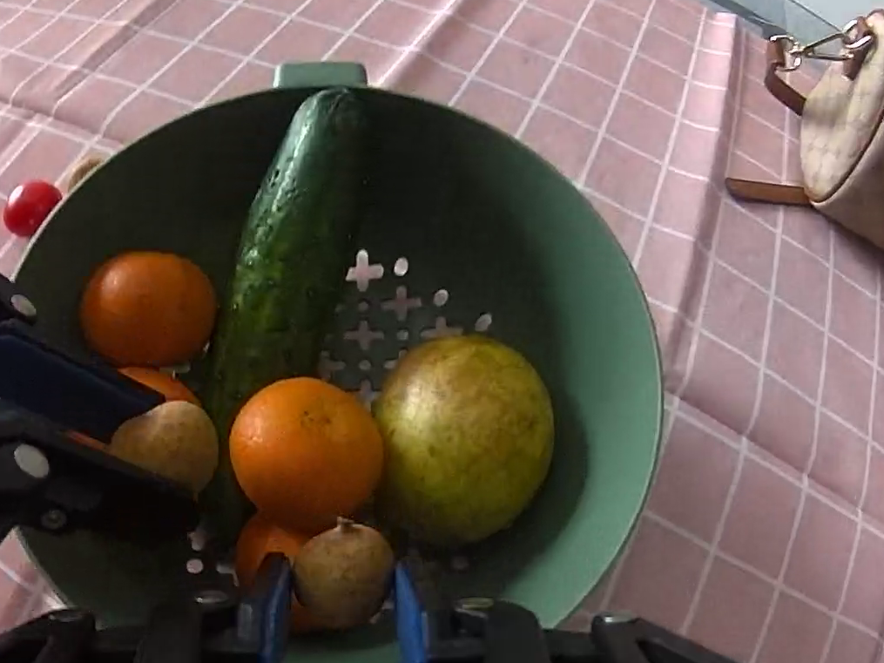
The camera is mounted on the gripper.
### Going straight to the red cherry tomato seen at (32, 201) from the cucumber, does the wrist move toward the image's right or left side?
left

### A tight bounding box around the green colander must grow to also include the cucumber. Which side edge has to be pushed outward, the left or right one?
left

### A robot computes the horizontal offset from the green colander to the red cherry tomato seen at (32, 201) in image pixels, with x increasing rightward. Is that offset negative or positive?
negative

